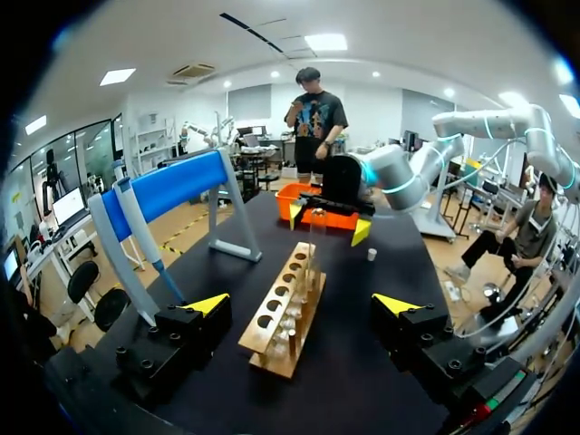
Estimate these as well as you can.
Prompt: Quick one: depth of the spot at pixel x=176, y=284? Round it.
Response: 38 centimeters

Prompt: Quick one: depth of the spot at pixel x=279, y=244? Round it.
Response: 53 centimeters

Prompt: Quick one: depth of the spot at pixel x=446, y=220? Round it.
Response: 227 centimeters

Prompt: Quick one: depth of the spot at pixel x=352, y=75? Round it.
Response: 344 centimeters

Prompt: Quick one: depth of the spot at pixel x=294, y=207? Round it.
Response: 32 centimeters

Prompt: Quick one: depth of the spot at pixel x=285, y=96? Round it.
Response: 460 centimeters

